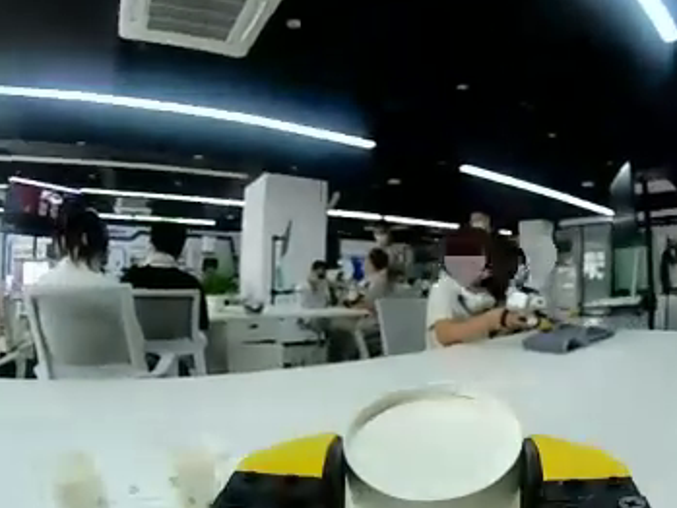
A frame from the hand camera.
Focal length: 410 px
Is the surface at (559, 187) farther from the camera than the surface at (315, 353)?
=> yes
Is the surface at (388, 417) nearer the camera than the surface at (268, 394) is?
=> yes
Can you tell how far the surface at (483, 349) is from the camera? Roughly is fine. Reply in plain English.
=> Estimated at 134 cm.
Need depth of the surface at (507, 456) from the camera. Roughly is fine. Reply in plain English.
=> Close to 9 cm.
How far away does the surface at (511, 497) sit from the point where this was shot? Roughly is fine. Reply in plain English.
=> It's about 9 cm away.
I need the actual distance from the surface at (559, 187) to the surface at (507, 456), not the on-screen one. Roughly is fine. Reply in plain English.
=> roughly 568 cm
